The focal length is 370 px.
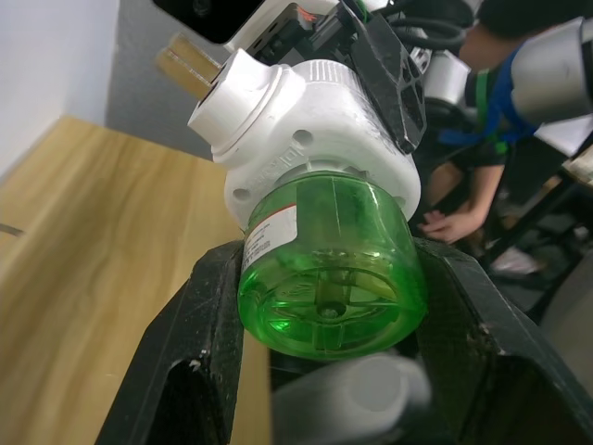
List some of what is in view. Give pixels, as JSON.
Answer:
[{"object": "person", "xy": [455, 222]}]

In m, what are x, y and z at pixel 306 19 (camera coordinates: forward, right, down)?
(0.146, 0.004, -0.082)

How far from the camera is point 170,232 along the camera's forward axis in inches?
16.43

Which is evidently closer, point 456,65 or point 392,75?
point 392,75

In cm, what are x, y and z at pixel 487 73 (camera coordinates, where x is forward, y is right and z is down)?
(27.1, 14.6, -11.2)

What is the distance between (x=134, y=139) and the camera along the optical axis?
1.676ft

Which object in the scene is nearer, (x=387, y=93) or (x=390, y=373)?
(x=387, y=93)

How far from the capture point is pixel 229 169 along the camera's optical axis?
10.9 centimetres

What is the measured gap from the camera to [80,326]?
0.30 meters

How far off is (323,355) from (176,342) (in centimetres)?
4.2

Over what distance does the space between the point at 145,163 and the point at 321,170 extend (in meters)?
0.44

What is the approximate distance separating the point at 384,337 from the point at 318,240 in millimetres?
31

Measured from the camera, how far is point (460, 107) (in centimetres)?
25.6

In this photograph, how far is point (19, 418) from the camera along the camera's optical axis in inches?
9.59

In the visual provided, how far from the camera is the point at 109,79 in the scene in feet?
1.95

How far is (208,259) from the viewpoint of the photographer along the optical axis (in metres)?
0.08

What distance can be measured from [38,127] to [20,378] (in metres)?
0.28

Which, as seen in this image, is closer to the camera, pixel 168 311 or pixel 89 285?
pixel 168 311
